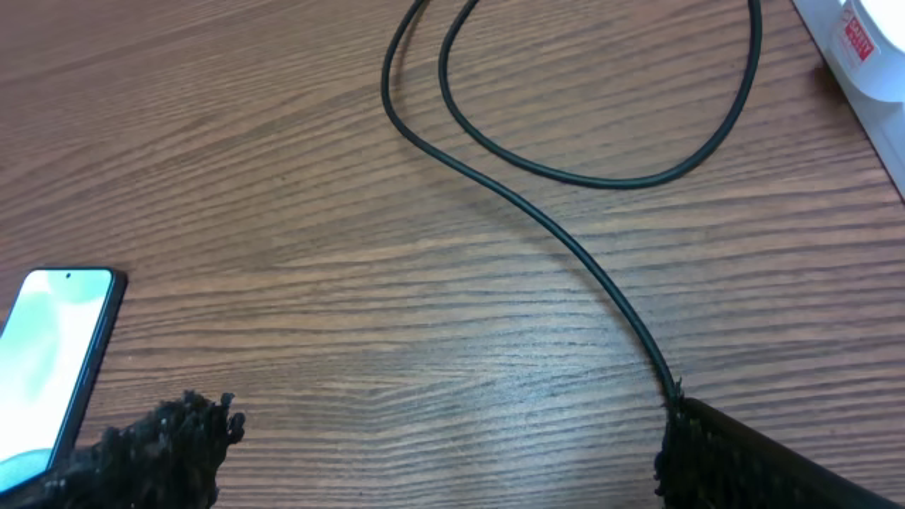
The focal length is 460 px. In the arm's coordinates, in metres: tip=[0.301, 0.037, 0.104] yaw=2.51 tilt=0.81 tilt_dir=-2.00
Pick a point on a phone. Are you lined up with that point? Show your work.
Phone: at (58, 327)
Where the gripper would land, going straight down: (505, 424)
Gap right in the picture ≈ -0.261 m
Gap up in the picture ≈ 0.052 m
Picture right, in the arm's axes = (cos(yaw), sin(yaw)) = (cos(2.51), sin(2.51)) = (-0.807, 0.590)
Picture up, in the arm's axes = (-sin(yaw), cos(yaw)) = (-0.590, -0.807)
Move = gap right × picture right + gap up × picture up = -0.261 × (-0.807, 0.590) + 0.052 × (-0.590, -0.807) = (0.180, -0.196) m
Goal = tip + move = (0.301, 0.037) + (0.180, -0.196) = (0.481, -0.159) m
Distance to move = √(0.180² + (-0.196)²) = 0.266 m
Lined up (within 0.02 m)? 0.266 ≥ 0.02, so no
